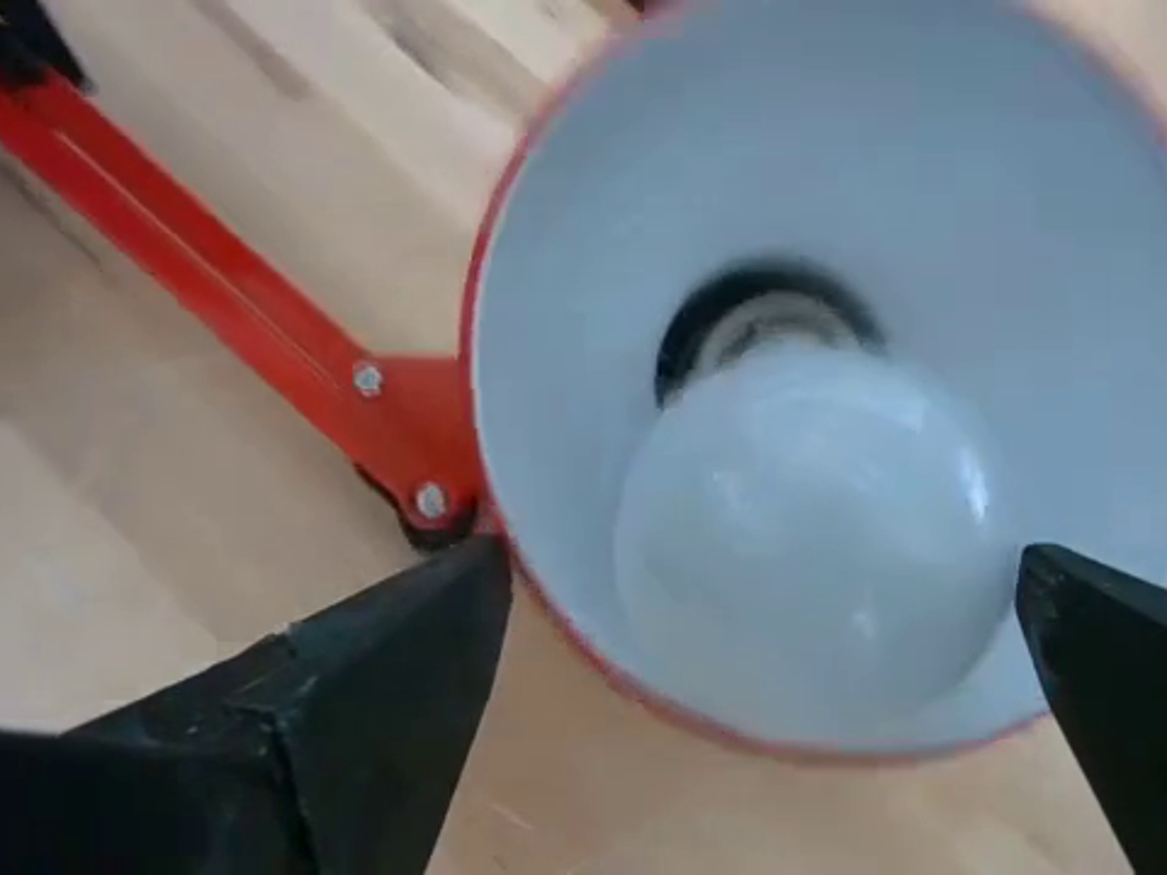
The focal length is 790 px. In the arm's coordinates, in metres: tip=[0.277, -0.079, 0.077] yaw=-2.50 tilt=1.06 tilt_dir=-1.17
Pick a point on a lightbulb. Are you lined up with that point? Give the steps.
Lightbulb: pixel (815, 550)
Spot straight below the gripper: (776, 582)
Offset right in the picture ≈ 0.003 m
Offset up in the picture ≈ 0.003 m
Picture right, in the arm's axes = (cos(yaw), sin(yaw)) = (cos(-2.50), sin(-2.50)) = (-0.801, -0.598)
Picture up, in the arm's axes = (-sin(yaw), cos(yaw)) = (0.598, -0.801)
Move = offset right × picture right + offset up × picture up = 0.003 × (-0.801, -0.598) + 0.003 × (0.598, -0.801) = (-0.001, -0.004) m
Target = tip + move = (0.277, -0.079) + (-0.001, -0.004) = (0.276, -0.083) m
Length of the move = √((-0.001)² + (-0.004)²) = 0.004 m
Lined up (within 0.02 m)? 0.004 < 0.02, so yes
